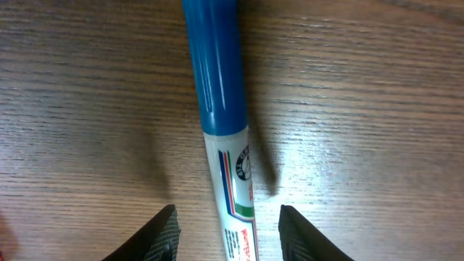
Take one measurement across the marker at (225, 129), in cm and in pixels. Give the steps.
Real size ≈ 1.4 cm
Opposite edges: (203, 131), (247, 128)
Size in pixels = √((247 − 203)² + (131 − 128)²) = 44 px
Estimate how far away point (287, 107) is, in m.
0.09
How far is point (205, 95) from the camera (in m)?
0.07
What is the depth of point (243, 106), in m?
0.07
